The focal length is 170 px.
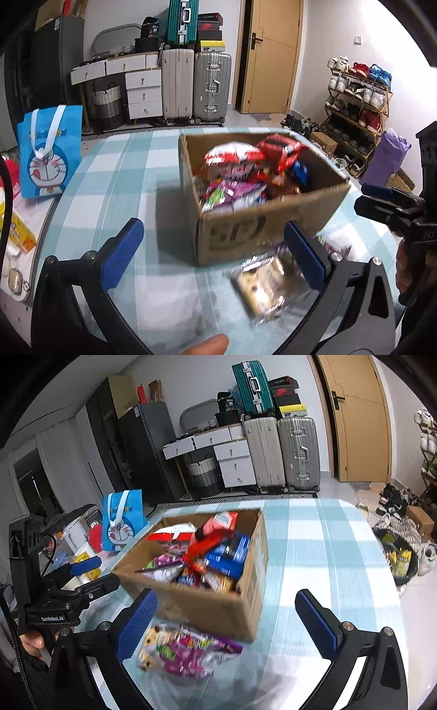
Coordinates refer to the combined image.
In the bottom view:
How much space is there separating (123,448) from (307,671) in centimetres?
310.7

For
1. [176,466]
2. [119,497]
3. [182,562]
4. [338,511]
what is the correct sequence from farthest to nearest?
[176,466], [119,497], [338,511], [182,562]

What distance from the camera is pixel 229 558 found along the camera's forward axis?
0.215 meters

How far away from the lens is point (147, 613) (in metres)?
0.089

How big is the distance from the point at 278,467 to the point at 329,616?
181.8 centimetres

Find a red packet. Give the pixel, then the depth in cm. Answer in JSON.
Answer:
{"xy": [216, 533], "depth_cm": 21.9}

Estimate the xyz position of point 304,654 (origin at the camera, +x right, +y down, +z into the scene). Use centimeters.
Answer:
(10.1, 14.4, 16.7)

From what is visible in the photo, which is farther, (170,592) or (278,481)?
(278,481)

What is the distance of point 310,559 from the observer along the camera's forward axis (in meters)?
0.293

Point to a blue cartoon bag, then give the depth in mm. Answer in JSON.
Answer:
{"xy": [123, 519], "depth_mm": 610}

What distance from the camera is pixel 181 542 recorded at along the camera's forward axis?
0.260 m

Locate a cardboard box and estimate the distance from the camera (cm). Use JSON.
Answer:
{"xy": [205, 609], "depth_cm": 16.6}

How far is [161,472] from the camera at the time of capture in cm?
199.0

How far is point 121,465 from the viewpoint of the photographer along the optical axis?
2211mm

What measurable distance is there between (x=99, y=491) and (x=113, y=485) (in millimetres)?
505

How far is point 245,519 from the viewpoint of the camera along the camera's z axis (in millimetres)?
273

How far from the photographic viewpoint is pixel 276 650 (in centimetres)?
18.4

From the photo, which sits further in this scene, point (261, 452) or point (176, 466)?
point (176, 466)

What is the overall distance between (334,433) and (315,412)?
1.155 feet

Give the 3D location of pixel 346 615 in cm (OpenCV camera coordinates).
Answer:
(17.7, 10.7, 18.5)
